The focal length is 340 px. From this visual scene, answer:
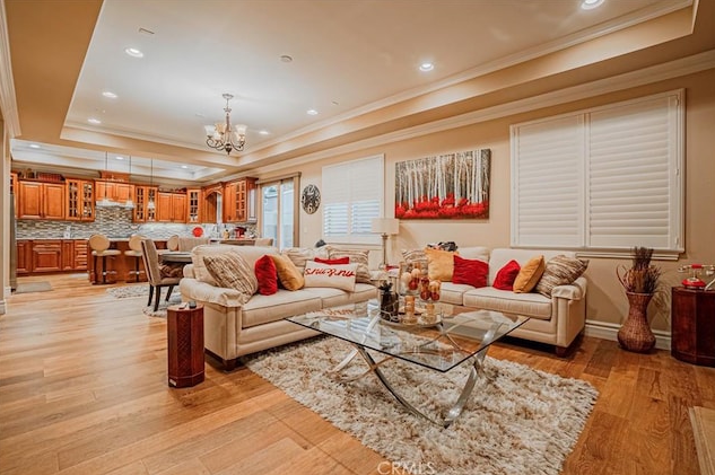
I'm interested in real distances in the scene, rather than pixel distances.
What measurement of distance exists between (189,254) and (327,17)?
11.4 feet

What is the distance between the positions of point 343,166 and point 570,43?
385 cm

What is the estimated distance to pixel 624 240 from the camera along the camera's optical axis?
3.47 meters

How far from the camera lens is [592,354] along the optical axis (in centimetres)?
309

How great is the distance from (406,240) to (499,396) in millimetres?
3213

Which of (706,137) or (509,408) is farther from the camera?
(706,137)

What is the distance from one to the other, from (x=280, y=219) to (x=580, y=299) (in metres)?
6.25

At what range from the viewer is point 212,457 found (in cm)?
165

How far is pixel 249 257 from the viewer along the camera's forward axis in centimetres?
346

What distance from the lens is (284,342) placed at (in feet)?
9.83

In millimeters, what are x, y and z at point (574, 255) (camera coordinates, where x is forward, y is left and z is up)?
(3511, -2264, -189)

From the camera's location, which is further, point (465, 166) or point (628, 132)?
point (465, 166)

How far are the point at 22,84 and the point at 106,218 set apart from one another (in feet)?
22.5

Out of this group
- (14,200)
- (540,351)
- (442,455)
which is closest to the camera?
(442,455)

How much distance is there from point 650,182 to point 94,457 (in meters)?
4.79

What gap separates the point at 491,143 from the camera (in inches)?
173

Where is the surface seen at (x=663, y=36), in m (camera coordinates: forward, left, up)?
(2.81, -2.55, 1.68)

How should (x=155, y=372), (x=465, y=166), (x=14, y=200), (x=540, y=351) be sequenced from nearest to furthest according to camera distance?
(x=155, y=372), (x=540, y=351), (x=465, y=166), (x=14, y=200)

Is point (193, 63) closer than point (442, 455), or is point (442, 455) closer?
point (442, 455)

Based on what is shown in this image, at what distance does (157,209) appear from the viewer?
32.9ft

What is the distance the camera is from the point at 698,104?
3.12 metres

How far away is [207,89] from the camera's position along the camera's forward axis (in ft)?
14.8

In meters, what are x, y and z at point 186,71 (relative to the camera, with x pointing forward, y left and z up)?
(4.00, 2.02, 1.97)
